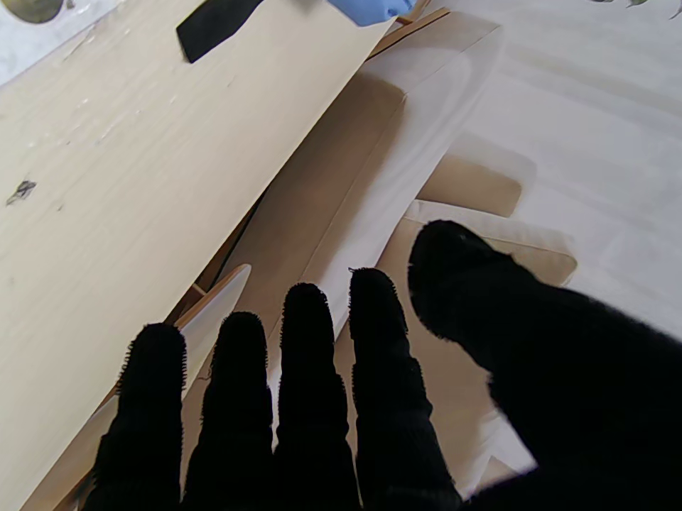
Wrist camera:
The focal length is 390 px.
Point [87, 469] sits 39.8cm from the camera.
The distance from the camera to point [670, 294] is 46.9cm.
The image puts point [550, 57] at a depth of 64.5cm.
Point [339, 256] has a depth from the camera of 51.2cm.
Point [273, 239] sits 52.8cm from the camera.
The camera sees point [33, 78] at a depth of 16.8cm.
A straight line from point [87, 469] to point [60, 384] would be 16.8cm long.
